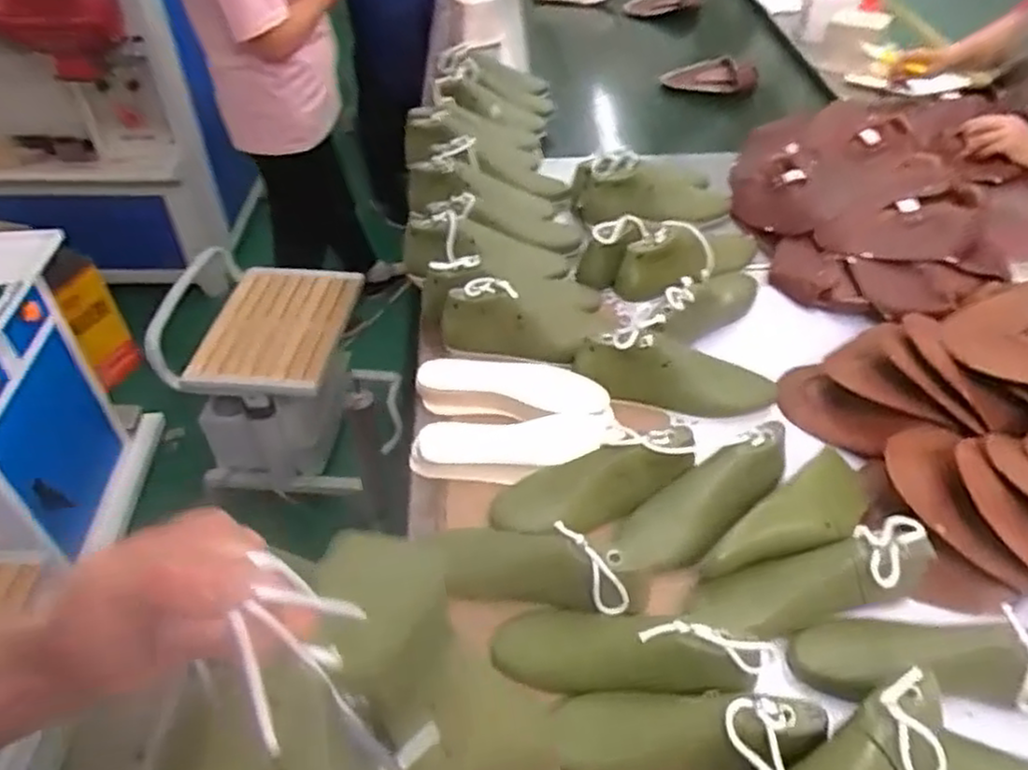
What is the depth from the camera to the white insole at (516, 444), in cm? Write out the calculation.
Opposite edges: (411, 450), (621, 437)
True span across the view ≈ 25.3 cm
Span in pixels = √((621 − 411)² + (450 − 437)²) = 210 px
Focal length ≈ 730 px
Depth = focal length × true span / span in pixels = 730 × 25.3 / 210 = 87.9 cm
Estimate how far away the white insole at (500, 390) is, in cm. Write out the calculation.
Opposite edges: (415, 386), (610, 397)
True span across the view ≈ 25.2 cm
Span in pixels = √((610 − 415)² + (397 − 386)²) = 195 px
Depth = focal length × true span / span in pixels = 730 × 25.2 / 195 = 94.3 cm
